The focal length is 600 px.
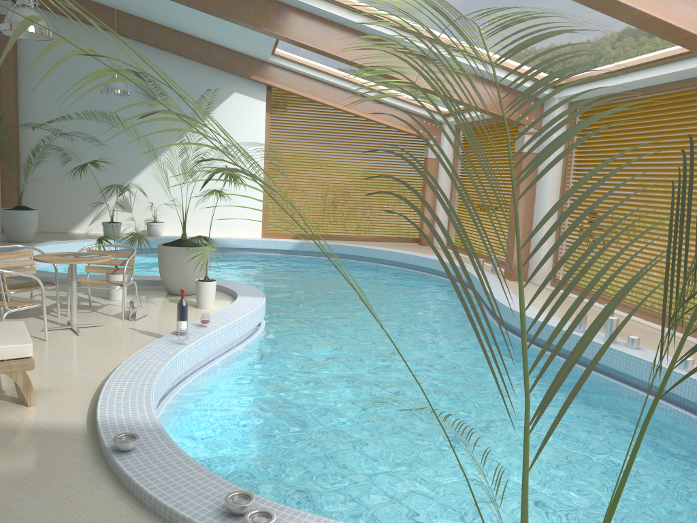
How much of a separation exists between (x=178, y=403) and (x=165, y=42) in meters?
10.7

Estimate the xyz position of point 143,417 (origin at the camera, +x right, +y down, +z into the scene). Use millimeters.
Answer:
(-1281, 975, 3768)

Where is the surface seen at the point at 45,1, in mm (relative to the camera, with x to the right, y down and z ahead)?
(-6446, -5520, 12831)

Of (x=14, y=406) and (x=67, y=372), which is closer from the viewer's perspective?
(x=14, y=406)

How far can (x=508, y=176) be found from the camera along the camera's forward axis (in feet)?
40.3

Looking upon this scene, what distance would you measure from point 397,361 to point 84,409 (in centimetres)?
323

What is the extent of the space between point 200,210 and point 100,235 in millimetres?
2313

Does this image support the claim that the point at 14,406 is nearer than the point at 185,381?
Yes

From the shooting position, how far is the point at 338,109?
47.9 ft

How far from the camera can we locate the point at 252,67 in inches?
545

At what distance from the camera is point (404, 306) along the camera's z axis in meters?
9.14

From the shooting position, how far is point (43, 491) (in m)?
3.02

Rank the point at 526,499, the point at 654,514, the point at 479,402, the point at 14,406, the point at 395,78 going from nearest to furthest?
the point at 526,499, the point at 654,514, the point at 14,406, the point at 479,402, the point at 395,78

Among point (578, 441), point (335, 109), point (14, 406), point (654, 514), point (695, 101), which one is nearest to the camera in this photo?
point (654, 514)

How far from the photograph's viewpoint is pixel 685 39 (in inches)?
199

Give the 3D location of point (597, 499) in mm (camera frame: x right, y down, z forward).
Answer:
(1541, 1474, 3740)

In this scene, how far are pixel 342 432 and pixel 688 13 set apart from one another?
4.31 m

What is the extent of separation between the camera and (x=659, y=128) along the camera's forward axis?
8.04 meters

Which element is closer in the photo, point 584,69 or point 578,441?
point 578,441

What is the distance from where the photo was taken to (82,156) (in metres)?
13.7

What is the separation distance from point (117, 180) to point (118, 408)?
36.5ft

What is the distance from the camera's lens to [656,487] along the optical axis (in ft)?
12.9

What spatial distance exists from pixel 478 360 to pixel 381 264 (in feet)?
22.7
